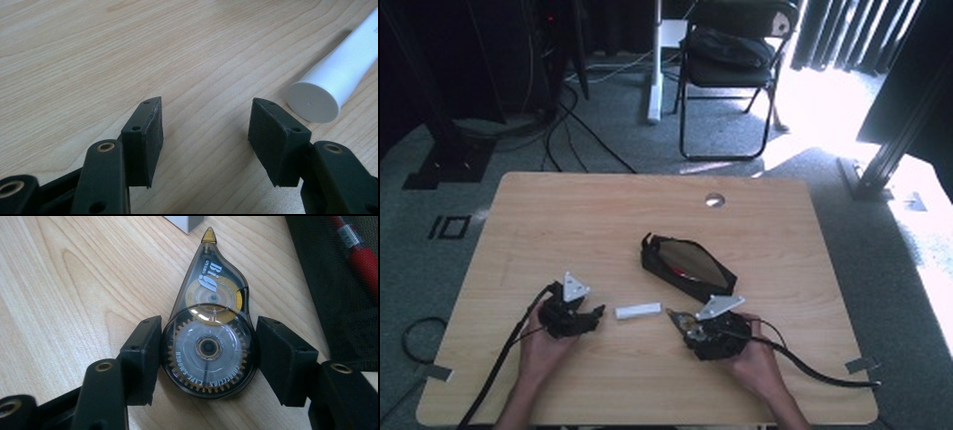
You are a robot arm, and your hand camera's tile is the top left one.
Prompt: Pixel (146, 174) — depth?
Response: 7.3 centimetres.

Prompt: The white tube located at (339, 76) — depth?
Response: 9.7 centimetres.

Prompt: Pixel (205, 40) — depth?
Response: 14.2 centimetres.

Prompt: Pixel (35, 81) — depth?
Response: 13.3 centimetres.

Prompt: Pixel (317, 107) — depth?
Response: 10.0 centimetres.

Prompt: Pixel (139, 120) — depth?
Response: 7.7 centimetres.

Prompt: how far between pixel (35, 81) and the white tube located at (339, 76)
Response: 18.6 centimetres.

